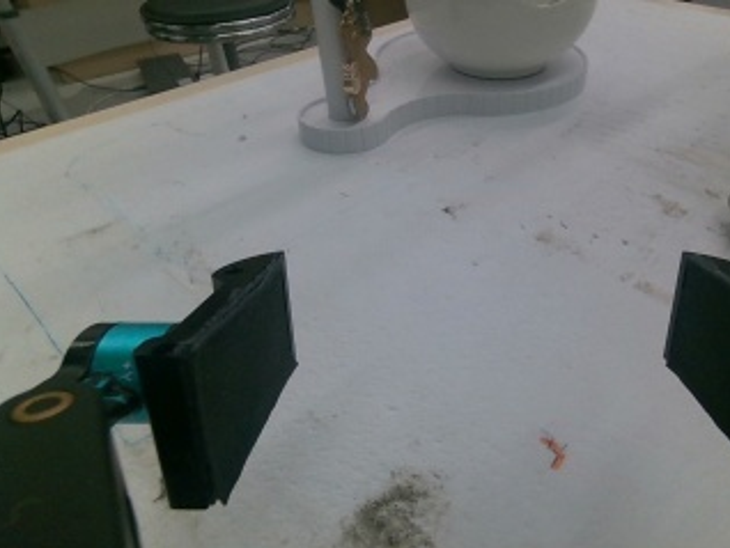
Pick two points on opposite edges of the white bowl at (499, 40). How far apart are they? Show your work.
Actual size ~ 10.8 cm
Edges: (421, 38), (577, 38)
Size in the image = 577 - 421 = 156 px
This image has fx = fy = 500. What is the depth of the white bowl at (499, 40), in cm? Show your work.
Depth = focal length * actual size / size in the image = 500 * 10.8 / 156 = 34.6 cm
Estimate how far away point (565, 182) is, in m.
0.281
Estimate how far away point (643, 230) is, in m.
0.247
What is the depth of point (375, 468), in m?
0.155
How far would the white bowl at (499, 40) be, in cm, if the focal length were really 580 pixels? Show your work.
Depth = focal length * actual size / size in the image = 580 * 10.8 / 156 = 40.2 cm
